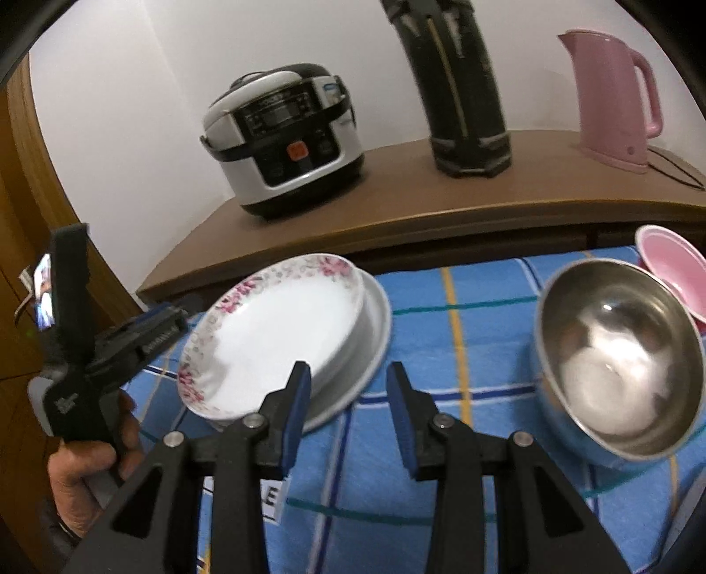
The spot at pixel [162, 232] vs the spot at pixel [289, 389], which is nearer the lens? Going with the spot at pixel [289, 389].
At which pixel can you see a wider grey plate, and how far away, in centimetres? [375, 336], 21 cm
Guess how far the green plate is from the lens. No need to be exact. I can't answer that: there isn't a green plate in the photo.
